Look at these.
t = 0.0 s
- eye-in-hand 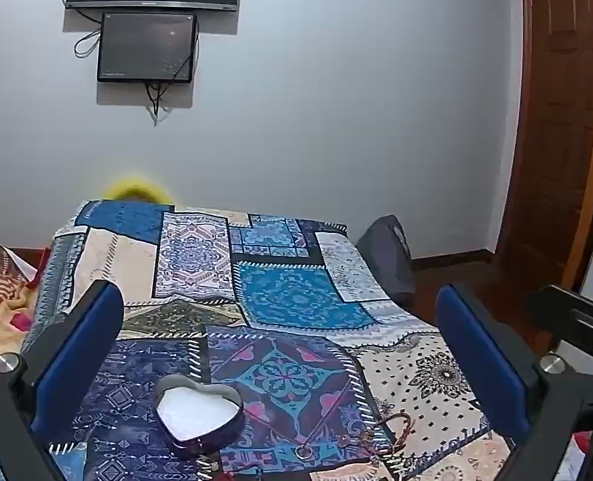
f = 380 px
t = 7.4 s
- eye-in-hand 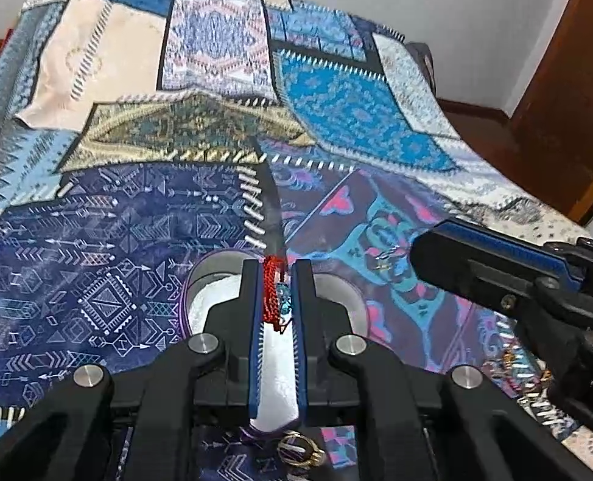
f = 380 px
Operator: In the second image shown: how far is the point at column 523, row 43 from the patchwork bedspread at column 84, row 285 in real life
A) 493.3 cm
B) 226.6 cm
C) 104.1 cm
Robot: B) 226.6 cm
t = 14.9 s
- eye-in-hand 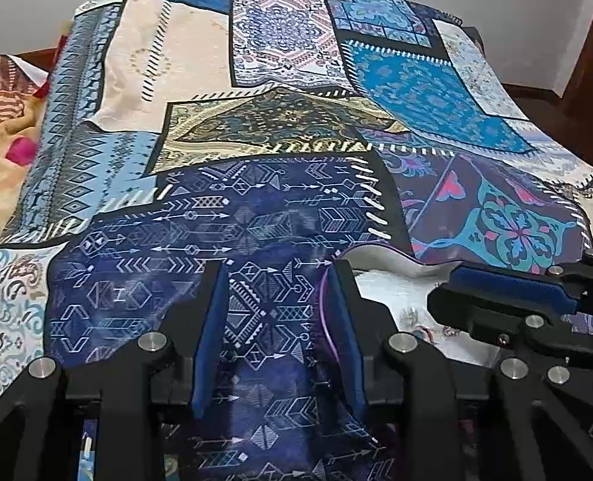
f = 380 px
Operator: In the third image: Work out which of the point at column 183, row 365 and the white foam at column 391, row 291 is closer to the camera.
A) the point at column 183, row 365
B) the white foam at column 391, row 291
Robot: A) the point at column 183, row 365
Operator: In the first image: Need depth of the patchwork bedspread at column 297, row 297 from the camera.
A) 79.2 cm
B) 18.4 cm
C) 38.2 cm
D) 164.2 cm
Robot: A) 79.2 cm
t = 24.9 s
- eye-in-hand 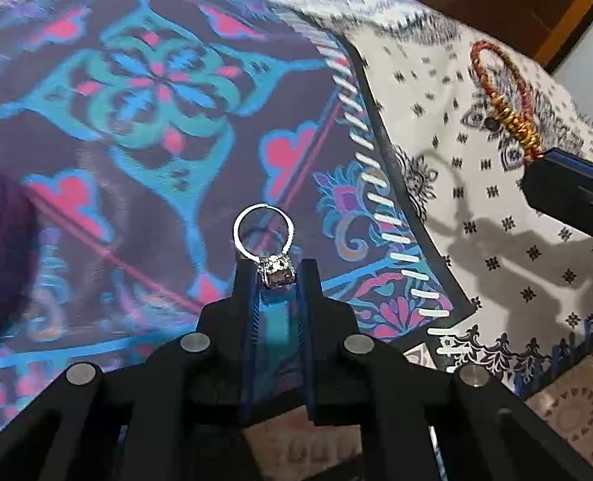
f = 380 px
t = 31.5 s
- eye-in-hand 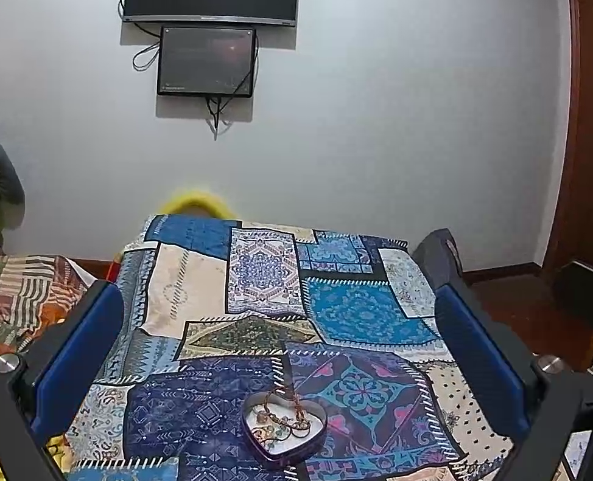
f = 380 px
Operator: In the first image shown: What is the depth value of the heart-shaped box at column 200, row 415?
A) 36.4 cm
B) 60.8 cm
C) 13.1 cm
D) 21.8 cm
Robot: A) 36.4 cm
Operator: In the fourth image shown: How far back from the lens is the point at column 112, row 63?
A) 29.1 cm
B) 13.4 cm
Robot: B) 13.4 cm
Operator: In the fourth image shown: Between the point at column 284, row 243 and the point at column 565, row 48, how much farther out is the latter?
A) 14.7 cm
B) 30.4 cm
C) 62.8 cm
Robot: C) 62.8 cm
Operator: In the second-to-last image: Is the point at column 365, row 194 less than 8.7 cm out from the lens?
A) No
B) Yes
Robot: A) No
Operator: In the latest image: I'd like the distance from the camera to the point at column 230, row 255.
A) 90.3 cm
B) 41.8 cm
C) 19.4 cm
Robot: A) 90.3 cm
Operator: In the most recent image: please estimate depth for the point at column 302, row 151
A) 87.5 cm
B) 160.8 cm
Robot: B) 160.8 cm
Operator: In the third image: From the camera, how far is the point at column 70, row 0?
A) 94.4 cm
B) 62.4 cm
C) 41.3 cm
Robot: A) 94.4 cm
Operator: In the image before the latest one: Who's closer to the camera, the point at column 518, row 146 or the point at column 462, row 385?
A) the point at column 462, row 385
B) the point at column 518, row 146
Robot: A) the point at column 462, row 385
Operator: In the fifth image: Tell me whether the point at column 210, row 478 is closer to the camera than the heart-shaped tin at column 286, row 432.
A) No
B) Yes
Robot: B) Yes
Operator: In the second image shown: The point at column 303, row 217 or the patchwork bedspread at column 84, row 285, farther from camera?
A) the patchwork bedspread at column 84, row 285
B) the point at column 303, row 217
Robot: B) the point at column 303, row 217
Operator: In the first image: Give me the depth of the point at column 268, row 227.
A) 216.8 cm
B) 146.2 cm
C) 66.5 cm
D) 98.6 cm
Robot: D) 98.6 cm
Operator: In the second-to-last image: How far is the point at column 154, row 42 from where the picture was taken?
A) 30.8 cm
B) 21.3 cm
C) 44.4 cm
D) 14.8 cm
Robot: D) 14.8 cm
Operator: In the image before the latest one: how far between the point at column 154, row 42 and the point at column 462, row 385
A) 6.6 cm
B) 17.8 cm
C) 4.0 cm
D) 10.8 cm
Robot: B) 17.8 cm
